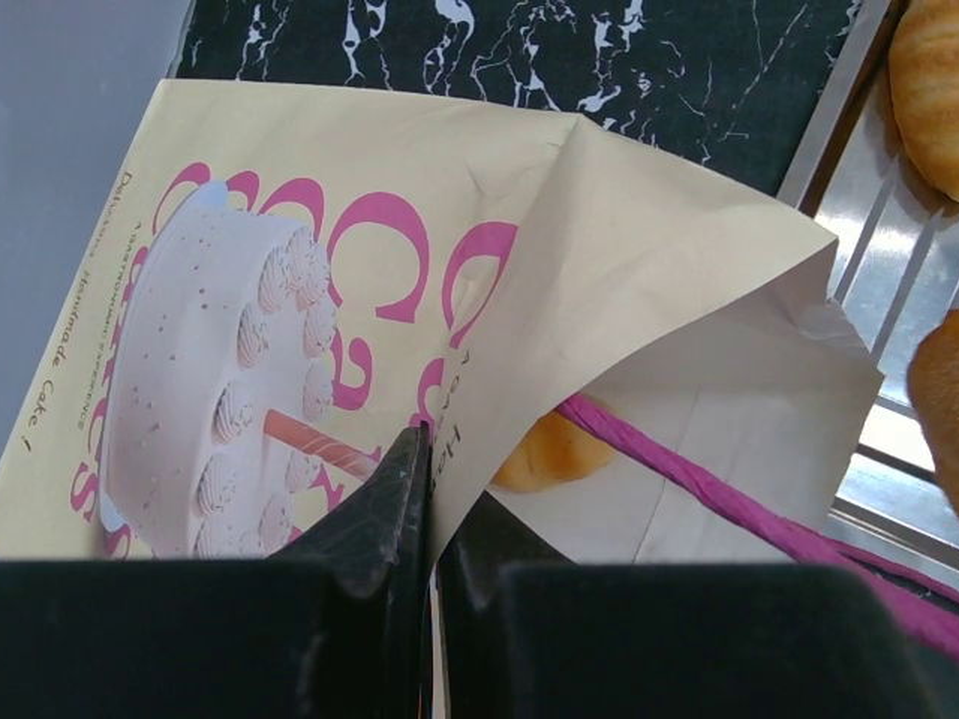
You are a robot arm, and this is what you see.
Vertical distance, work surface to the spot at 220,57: 0.0 inches
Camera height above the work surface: 12.0 inches
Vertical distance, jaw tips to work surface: 6.3 inches
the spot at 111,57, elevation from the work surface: 0.6 inches
